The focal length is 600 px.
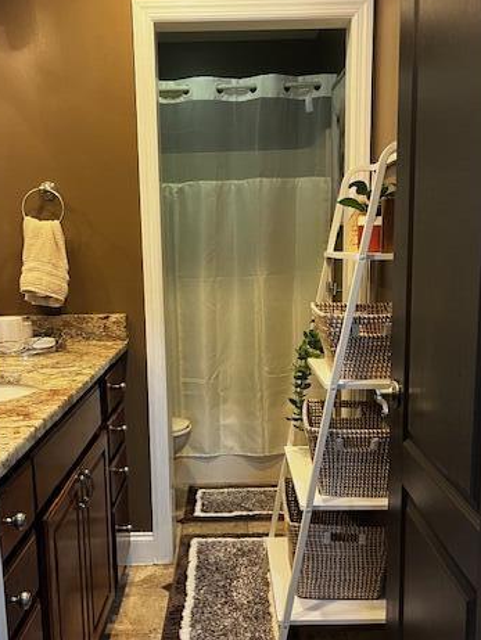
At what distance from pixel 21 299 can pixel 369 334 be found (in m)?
1.40

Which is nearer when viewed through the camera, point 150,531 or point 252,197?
point 150,531

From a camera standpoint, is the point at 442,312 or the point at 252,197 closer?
the point at 442,312

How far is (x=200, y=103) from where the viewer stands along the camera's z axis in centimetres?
307

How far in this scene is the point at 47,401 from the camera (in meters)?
1.46

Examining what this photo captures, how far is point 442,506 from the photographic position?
114 cm

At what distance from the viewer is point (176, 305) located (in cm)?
319

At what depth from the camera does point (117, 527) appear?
218cm

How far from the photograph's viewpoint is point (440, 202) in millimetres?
1173

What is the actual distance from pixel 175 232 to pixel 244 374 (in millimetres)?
843

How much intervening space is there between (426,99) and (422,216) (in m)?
0.23

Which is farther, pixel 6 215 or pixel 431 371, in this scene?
pixel 6 215

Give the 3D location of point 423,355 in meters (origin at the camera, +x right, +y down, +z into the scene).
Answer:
(0.38, 0.08, 1.26)

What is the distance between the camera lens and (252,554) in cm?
256

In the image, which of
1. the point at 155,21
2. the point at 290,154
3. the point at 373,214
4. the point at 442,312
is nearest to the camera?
the point at 442,312

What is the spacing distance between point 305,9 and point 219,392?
1.86m

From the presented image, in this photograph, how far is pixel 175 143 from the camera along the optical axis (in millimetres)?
3097

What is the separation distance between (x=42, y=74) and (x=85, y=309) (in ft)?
2.97

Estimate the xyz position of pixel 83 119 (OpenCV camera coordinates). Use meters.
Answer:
(-0.60, -0.77, 2.34)

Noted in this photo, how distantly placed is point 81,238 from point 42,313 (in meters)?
0.34

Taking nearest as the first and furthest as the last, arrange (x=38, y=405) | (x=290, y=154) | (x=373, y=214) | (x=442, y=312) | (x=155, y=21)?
(x=442, y=312) < (x=38, y=405) < (x=373, y=214) < (x=155, y=21) < (x=290, y=154)

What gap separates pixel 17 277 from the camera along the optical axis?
2389mm

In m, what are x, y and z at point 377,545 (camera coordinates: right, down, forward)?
(0.45, 0.75, 1.96)
